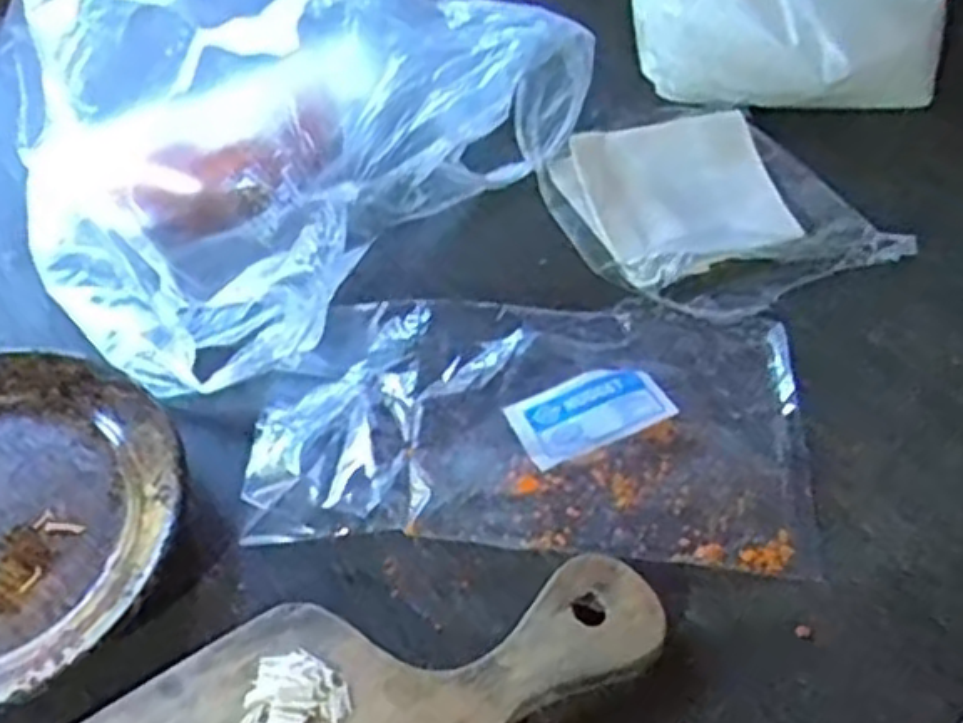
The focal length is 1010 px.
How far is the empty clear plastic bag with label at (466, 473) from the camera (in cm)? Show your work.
Edges: (257, 419), (805, 452)
True size ≈ 25.3 cm
Size in pixels = √((805 − 257)² + (452 − 419)²) = 549 px
Distance = focal length × true size ÷ size in pixels = 1010 × 25.3 ÷ 549 = 46.5 cm
